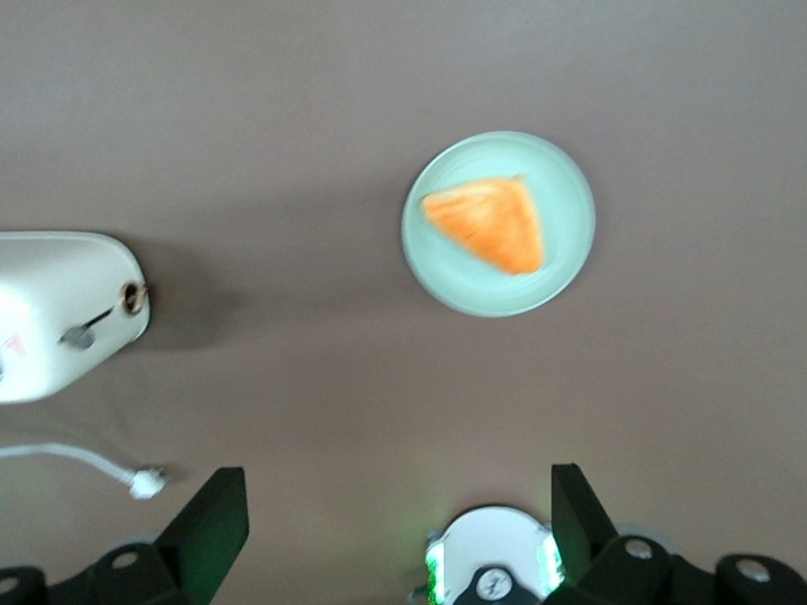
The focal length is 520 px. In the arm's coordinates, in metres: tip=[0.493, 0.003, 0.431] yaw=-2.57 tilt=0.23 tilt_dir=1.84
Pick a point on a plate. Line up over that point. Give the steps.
Plate: pixel (462, 281)
Spot straight below the gripper: (455, 198)
Error right in the picture ≈ 0.007 m
Error up in the picture ≈ -0.097 m
Picture right, in the arm's axes = (cos(yaw), sin(yaw)) = (cos(-2.57), sin(-2.57)) = (-0.841, -0.541)
Picture up, in the arm's axes = (-sin(yaw), cos(yaw)) = (0.541, -0.841)
Move = error right * picture right + error up * picture up = 0.007 * (-0.841, -0.541) + (-0.097) * (0.541, -0.841) = (-0.058, 0.078) m
Goal = tip + move = (0.493, 0.003) + (-0.058, 0.078) = (0.435, 0.081) m
Length of the move = sqrt((-0.058)^2 + 0.078^2) = 0.097 m
Lined up already (within 0.02 m)? 0.097 >= 0.02, so no
